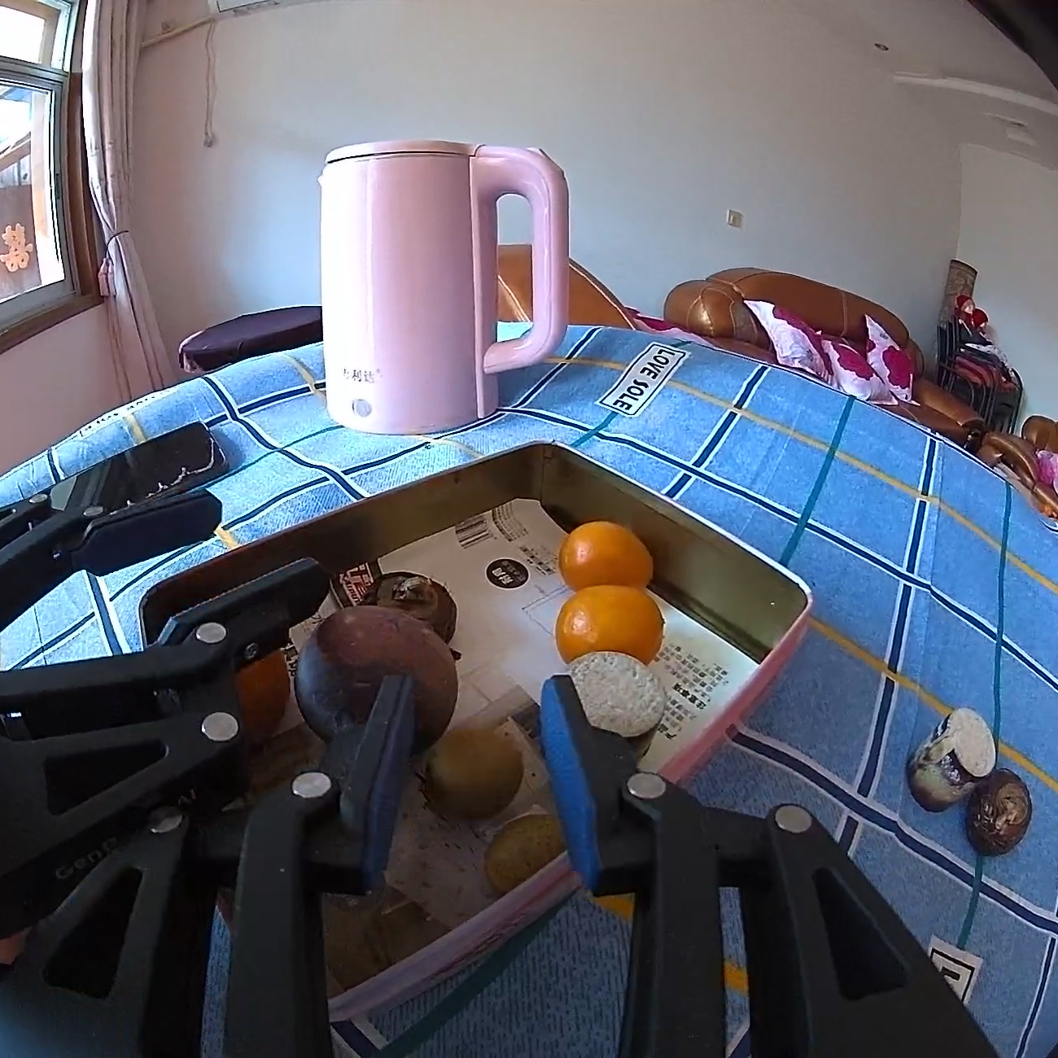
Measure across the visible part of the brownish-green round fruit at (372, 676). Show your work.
Real span ≈ 4.7 cm
Opposite edges: (297, 667), (457, 686)
Span in pixels = √((457 - 297)² + (686 - 667)²) = 161 px
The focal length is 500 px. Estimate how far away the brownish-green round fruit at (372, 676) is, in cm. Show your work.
Depth = focal length × real span / span in pixels = 500 × 4.7 / 161 = 14.6 cm
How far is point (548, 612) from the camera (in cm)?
20.9
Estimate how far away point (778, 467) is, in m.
0.279
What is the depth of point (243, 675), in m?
0.139
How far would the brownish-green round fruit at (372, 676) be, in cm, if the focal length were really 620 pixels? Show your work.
Depth = focal length × real span / span in pixels = 620 × 4.7 / 161 = 18.1 cm
